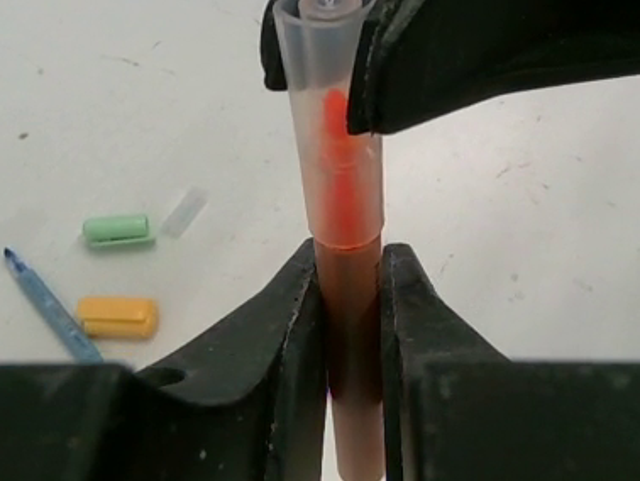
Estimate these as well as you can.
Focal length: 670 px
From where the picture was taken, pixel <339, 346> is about 5 inches away.
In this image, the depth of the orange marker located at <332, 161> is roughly 4 inches.
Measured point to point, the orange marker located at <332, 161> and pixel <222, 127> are 18 inches apart.
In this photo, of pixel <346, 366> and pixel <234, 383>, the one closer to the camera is pixel <234, 383>.
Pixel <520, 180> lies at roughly 21 inches from the camera.
